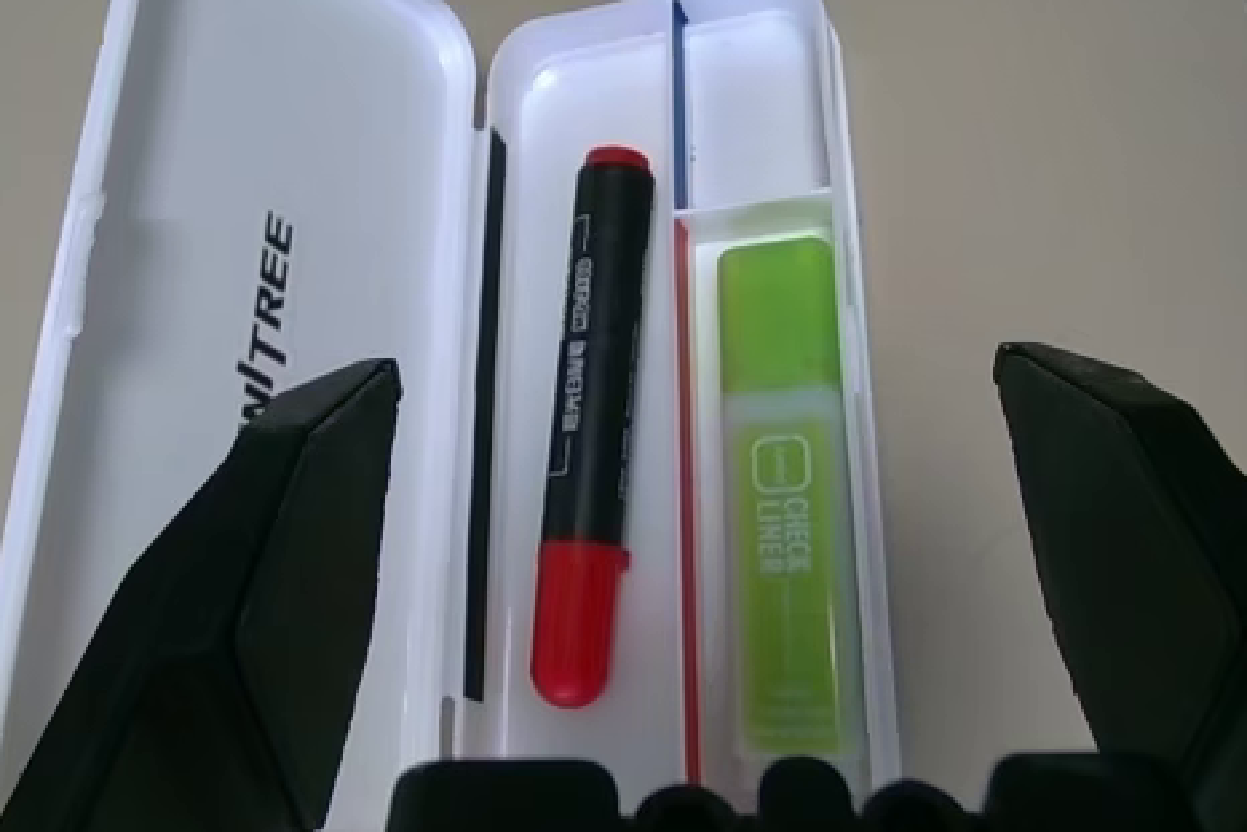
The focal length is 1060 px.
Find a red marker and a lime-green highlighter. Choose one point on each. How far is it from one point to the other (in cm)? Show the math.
Red marker: pixel (582, 560), depth ≈ 22.7 cm
Lime-green highlighter: pixel (785, 413), depth ≈ 23.3 cm
Offset in the image plane ≈ 5.4 cm
Depth offset = 23.3 − 22.7 = 0.6 cm
Total distance = √(offset in the image plane² + depth offset²) = √(5.4² + 0.6²) = 5.4 cm
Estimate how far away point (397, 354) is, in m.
0.239
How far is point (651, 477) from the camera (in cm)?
23.8
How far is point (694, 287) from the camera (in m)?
0.251
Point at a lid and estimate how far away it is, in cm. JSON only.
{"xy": [284, 92], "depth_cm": 22.8}
